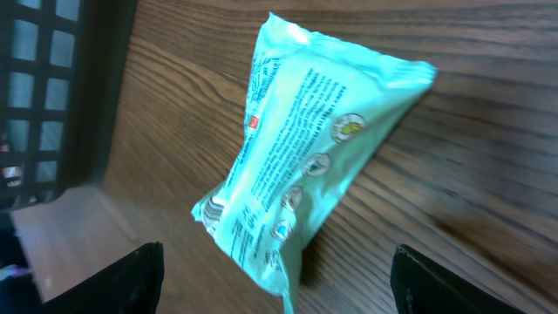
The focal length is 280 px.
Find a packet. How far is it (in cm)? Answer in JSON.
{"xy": [334, 91], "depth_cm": 11.3}
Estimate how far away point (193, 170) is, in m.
0.21
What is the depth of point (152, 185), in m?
0.24
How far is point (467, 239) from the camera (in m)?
0.11
